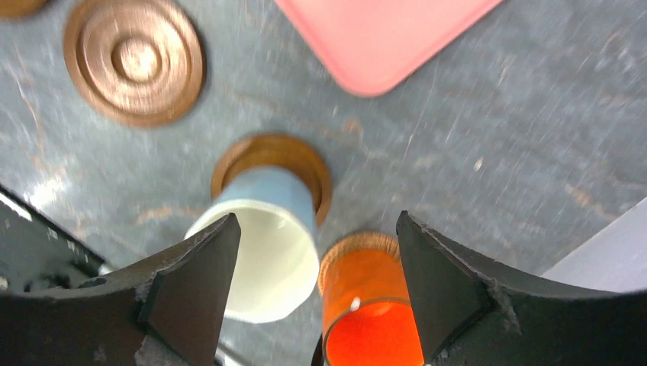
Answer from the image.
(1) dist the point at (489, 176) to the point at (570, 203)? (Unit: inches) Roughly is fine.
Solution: Around 4 in.
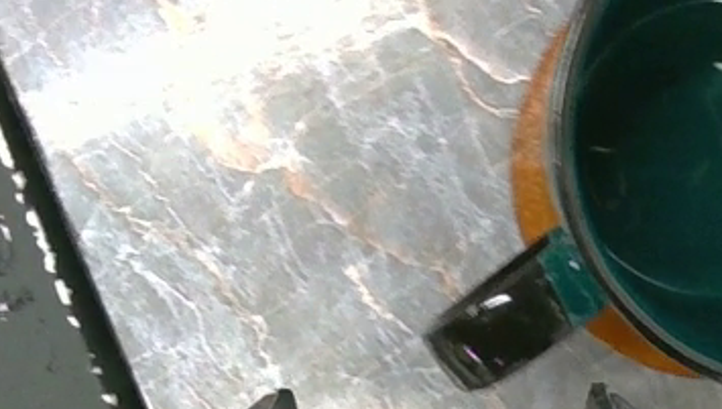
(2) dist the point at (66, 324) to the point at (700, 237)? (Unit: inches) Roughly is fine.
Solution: Around 7 in.
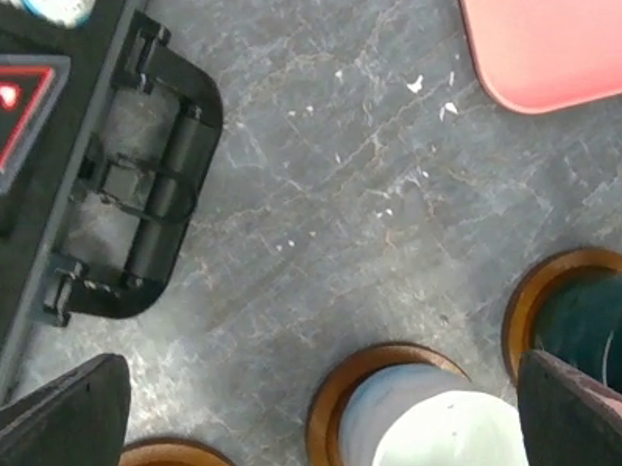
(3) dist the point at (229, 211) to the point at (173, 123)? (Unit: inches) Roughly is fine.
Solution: Around 2 in.
